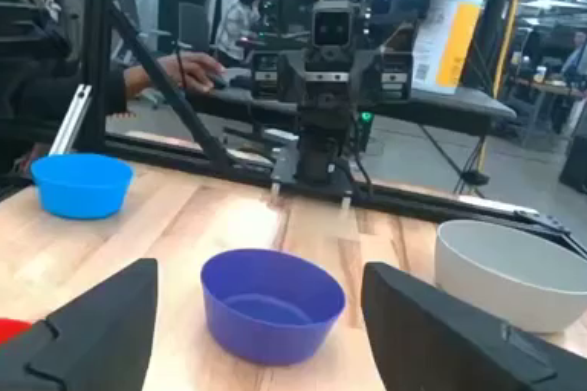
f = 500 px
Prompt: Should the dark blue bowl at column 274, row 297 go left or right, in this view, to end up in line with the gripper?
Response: left

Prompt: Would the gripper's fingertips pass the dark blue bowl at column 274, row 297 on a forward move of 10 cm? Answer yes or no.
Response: no

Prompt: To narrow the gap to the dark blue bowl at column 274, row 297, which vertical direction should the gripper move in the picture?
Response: down

